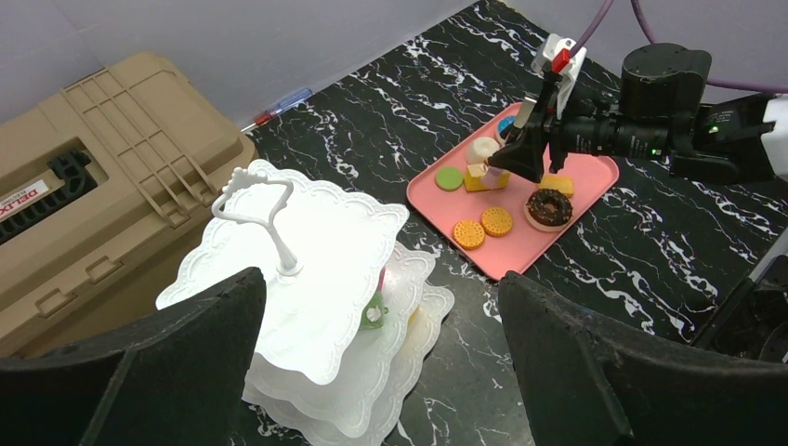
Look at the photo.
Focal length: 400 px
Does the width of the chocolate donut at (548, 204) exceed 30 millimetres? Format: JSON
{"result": true}

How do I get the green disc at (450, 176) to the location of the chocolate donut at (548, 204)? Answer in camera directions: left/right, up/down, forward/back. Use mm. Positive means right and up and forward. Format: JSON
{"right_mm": 143, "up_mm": -49, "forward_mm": -41}

